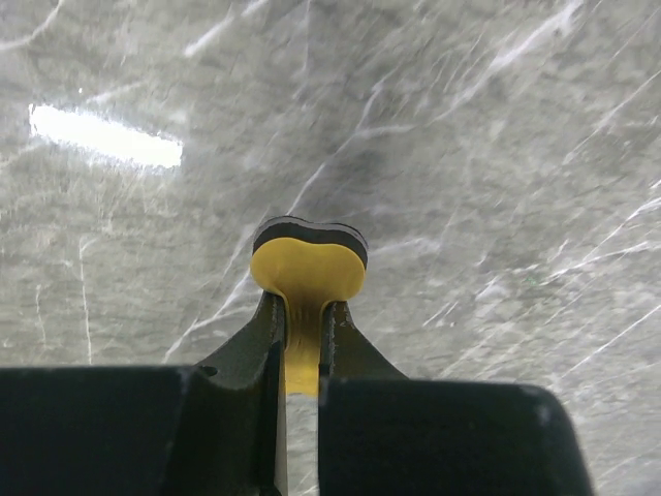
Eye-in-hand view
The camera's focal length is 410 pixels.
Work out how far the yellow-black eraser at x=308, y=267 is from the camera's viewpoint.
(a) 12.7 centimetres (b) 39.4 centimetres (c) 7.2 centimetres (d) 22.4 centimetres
(a)
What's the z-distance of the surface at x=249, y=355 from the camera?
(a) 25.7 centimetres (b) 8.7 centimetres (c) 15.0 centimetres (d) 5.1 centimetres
(b)
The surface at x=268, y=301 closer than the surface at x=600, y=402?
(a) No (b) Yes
(b)
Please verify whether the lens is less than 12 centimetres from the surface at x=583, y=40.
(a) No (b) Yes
(a)
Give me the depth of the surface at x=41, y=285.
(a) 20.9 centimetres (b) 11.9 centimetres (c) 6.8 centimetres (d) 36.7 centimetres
(a)
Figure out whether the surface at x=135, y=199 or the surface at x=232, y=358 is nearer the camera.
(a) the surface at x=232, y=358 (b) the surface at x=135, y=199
(a)
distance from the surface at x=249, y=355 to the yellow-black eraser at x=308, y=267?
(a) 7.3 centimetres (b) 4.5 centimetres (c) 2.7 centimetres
(b)
